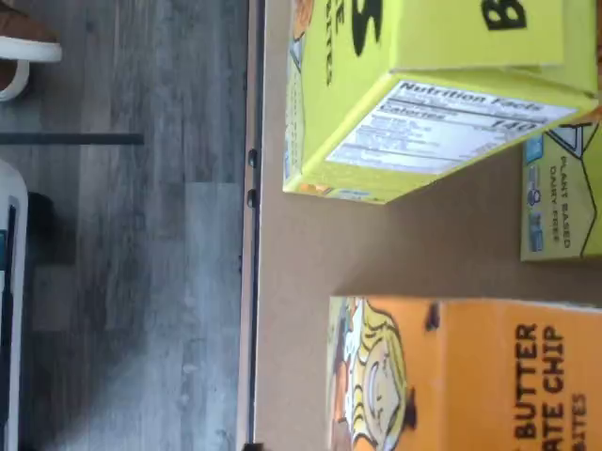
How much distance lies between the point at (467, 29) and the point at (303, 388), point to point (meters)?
About 0.179 meters, straight-line.
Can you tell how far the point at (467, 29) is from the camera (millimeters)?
Approximately 113 millimeters.
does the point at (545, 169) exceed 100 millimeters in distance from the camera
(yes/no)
yes
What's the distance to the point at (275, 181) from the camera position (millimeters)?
Depth: 259 millimeters.
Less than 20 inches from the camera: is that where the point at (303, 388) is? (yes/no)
yes
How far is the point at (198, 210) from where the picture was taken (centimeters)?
Close to 96.6 centimeters.
